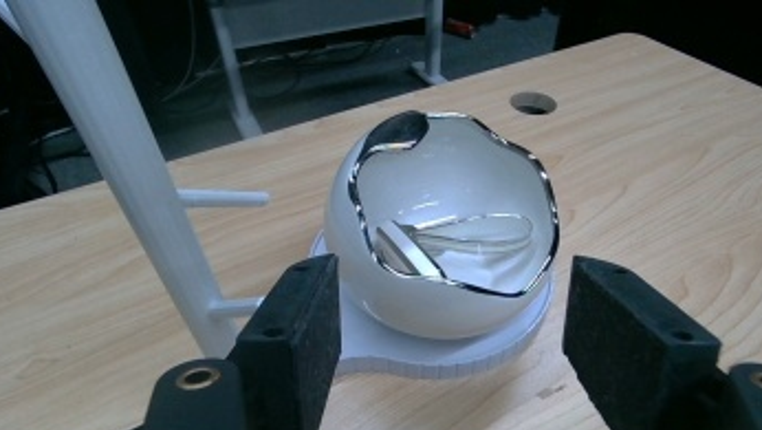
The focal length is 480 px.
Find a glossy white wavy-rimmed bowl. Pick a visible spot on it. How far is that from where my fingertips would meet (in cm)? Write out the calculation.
Where the fingertips would meet: at (448, 296), depth ≈ 11.4 cm
Glossy white wavy-rimmed bowl: at (432, 170), depth ≈ 30.5 cm
Forward = object depth − fingertip depth = 30.5 − 11.4 = 19.1 cm
Right of the fingertips ≈ 0.6 cm
Down from the fingertips ≈ -6.7 cm
Straight-line distance = √(forward² + right² + down²) = √(19.1² + 0.6² + (-6.7)²) = 20.2 cm
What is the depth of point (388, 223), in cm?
29.0
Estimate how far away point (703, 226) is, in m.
0.379
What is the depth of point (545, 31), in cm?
239.6
